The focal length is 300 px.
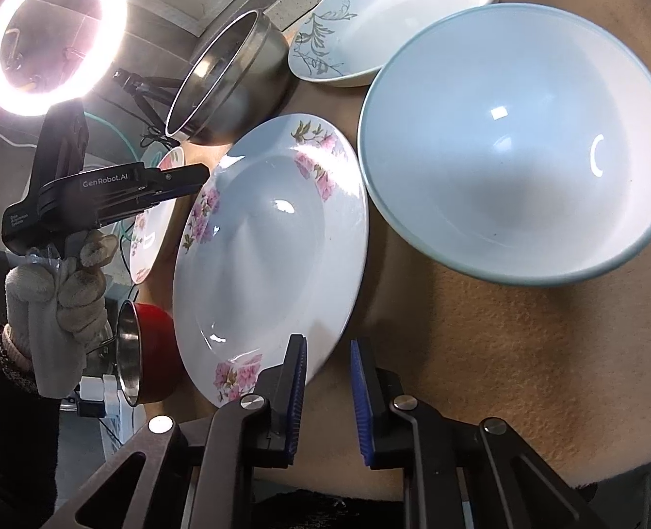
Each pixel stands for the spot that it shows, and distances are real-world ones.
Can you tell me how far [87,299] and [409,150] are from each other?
0.801 ft

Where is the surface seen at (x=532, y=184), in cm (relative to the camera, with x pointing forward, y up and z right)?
(9.9, 3.3, 8.5)

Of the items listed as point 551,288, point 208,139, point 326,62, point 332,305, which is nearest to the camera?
point 551,288

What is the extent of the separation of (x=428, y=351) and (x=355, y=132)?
143mm

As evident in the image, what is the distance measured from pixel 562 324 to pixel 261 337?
16.5 centimetres

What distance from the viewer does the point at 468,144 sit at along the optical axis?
11.3 cm

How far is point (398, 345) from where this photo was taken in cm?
14.2

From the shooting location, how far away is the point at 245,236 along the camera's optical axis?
0.22 m

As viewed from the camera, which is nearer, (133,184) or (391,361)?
(391,361)

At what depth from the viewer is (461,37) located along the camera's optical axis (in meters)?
0.09

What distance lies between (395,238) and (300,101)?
0.16 m

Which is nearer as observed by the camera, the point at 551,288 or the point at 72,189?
the point at 551,288

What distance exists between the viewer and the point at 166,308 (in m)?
0.31

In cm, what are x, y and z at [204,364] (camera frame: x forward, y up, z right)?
(19.7, -7.2, -8.8)

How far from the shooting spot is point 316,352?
0.456 ft

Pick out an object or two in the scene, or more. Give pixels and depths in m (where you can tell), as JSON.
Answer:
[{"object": "white plate", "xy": [396, 20], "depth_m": 0.181}, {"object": "lit ring light", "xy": [56, 35]}, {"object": "large steel bowl", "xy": [226, 83], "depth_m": 0.186}, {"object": "pale blue bowl", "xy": [517, 146], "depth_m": 0.103}, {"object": "red cup", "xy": [153, 350], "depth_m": 0.228}]

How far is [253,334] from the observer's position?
187 mm

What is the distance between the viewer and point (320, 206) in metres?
0.17
